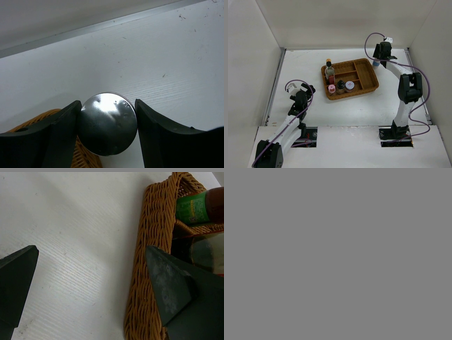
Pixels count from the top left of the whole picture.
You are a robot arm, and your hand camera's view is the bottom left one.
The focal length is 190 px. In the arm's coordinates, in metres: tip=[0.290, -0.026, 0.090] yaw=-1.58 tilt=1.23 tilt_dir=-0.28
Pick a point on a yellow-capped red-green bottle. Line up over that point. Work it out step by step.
Yellow-capped red-green bottle: pixel (213, 206)
Where the gripper would land: (50, 258)
Offset right in the picture ≈ 0.184 m
Offset up in the picture ≈ 0.072 m
Picture right, in the arm's axes = (cos(yaw), sin(yaw)) = (cos(-1.58), sin(-1.58)) = (-0.009, -1.000)
Picture up, in the arm's axes = (-sin(yaw), cos(yaw)) = (1.000, -0.009)
Move = offset right · picture right + offset up · picture up = 0.184 · (-0.009, -1.000) + 0.072 · (1.000, -0.009) = (0.070, -0.185) m
Goal = tip + move = (0.290, -0.026) + (0.070, -0.185) = (0.360, -0.211) m
Length of the move = √(0.070² + (-0.185)²) = 0.198 m
Lined up before moving (within 0.02 m)? 0.198 ≥ 0.02, so no
